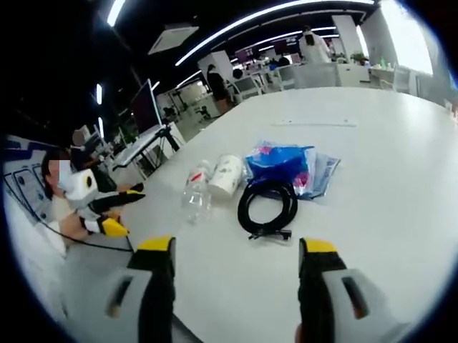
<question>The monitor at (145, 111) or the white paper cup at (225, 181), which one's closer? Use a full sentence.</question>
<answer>When the white paper cup at (225, 181) and the monitor at (145, 111) are compared by distance to the camera, the closer is the white paper cup.</answer>
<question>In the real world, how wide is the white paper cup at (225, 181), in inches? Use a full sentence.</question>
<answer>The white paper cup at (225, 181) is approximately 2.0 inches in width.</answer>
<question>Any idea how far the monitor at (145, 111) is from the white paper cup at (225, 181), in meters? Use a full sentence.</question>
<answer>The distance separating the monitor at (145, 111) and the white paper cup at (225, 181) is roughly 0.624 meters.</answer>
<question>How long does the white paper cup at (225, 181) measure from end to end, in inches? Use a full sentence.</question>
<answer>End to end, the white paper cup at (225, 181) spans about 3.7 inches.</answer>
